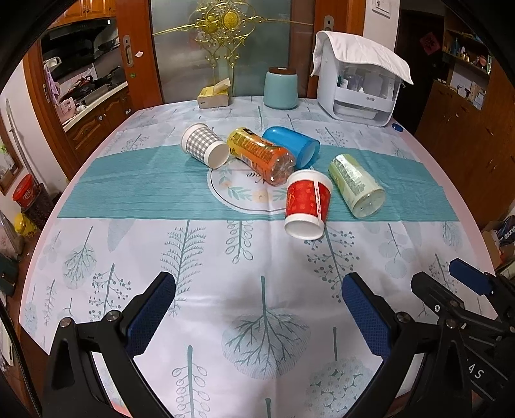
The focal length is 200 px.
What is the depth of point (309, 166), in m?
0.376
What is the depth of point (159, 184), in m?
0.341
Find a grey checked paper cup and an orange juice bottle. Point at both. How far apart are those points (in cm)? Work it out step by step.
Grey checked paper cup: pixel (201, 142), depth ~ 32.9 cm
Orange juice bottle: pixel (272, 161), depth ~ 29.5 cm
Difference across the image ~ 13.4 cm
Depth difference = 32.9 - 29.5 = 3.4 cm
Total distance = sqrt(difference across the image**2 + depth difference**2) = sqrt(13.4**2 + 3.4**2) = 13.8 cm
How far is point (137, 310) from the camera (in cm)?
7.1
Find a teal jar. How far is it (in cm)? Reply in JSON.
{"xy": [279, 95], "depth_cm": 52.1}
